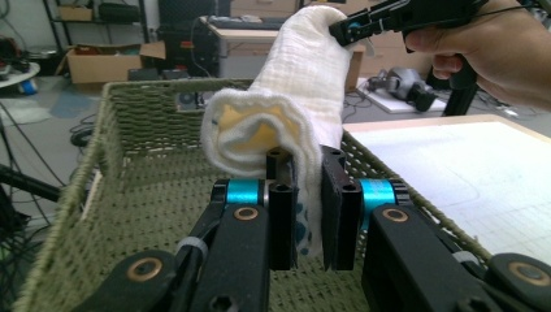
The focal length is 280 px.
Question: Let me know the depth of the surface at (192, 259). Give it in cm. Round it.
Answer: approximately 6 cm

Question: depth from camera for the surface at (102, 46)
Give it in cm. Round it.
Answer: approximately 235 cm

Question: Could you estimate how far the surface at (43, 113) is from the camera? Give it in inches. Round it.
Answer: approximately 75 in

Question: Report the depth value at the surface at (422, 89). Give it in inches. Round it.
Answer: approximately 97 in

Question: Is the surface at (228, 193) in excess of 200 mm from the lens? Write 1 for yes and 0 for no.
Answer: 0

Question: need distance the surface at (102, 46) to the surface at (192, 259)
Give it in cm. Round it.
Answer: approximately 286 cm

